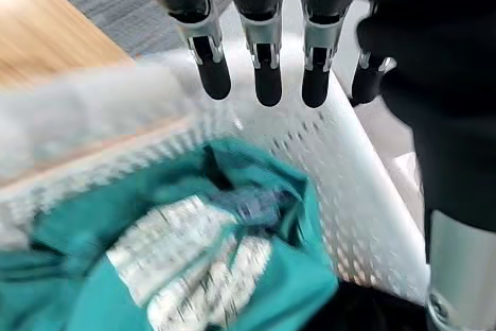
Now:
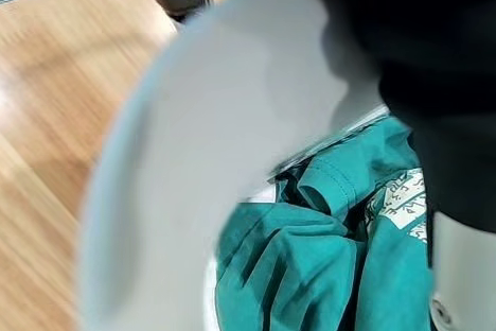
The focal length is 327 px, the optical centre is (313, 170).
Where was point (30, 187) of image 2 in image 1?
out of view
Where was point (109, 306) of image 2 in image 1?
out of view
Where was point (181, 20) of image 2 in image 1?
on the gripper
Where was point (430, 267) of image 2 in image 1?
on the gripper
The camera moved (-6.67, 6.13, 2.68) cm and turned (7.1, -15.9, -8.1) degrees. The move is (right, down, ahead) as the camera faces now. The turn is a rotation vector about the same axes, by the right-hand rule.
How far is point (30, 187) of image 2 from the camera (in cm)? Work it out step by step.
Match in image 1: out of view, so can't triangulate
Depth ≈ 15.3 cm
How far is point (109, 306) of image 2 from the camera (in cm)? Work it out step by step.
Match in image 1: out of view, so can't triangulate
Depth ≈ 13.7 cm
